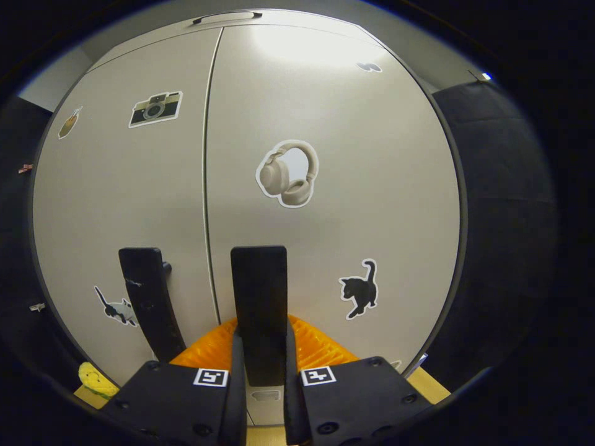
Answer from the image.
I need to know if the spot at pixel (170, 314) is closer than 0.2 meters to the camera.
yes
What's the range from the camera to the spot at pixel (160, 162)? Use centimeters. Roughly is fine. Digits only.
11
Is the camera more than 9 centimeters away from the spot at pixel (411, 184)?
yes
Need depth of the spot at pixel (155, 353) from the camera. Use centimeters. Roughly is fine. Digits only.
8
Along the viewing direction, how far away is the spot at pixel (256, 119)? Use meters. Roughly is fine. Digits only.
0.13
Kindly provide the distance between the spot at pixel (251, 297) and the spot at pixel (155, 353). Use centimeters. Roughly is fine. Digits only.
9
